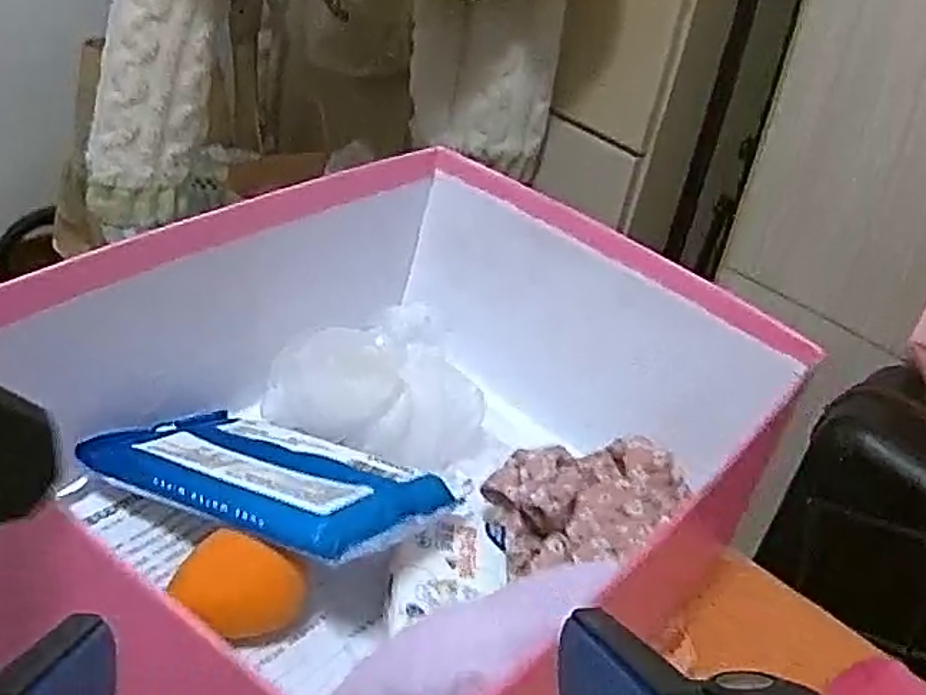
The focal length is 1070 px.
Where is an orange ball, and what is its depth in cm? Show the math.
Position in the image: (236, 584)
Opposite edges: (195, 549), (290, 623)
Span in the image = √((290 − 195)² + (623 − 549)²) = 120 px
True span ≈ 4.1 cm
Depth = focal length × true span ÷ span in the image = 1070 × 4.1 ÷ 120 = 36.6 cm
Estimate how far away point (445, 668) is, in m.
0.282
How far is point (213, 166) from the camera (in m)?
1.293
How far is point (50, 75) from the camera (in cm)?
156.0
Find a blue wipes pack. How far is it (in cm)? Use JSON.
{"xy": [265, 474], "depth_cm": 37.5}
